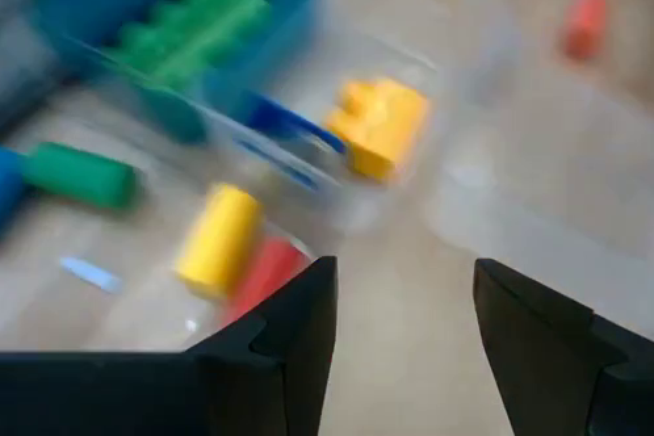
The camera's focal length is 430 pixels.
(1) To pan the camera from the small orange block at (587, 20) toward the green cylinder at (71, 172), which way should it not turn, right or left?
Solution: right
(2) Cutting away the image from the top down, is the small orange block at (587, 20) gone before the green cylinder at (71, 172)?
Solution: yes
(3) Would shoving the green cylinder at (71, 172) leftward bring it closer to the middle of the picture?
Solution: no
